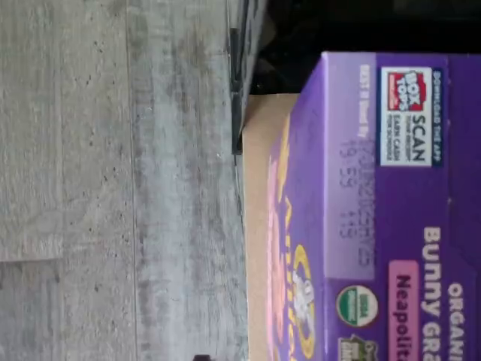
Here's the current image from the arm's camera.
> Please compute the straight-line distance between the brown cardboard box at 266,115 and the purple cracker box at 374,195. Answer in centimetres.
21.2 cm
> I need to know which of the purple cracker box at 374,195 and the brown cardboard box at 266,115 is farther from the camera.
the brown cardboard box
